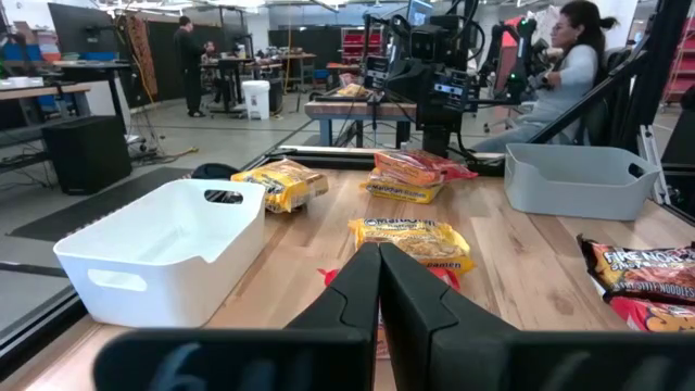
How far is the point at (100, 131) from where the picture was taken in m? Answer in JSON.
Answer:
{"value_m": 3.1}
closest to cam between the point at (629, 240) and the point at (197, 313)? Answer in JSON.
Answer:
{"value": "point at (197, 313)"}
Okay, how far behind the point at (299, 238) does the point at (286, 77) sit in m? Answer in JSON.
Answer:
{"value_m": 5.2}
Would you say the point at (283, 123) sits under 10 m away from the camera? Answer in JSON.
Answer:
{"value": true}
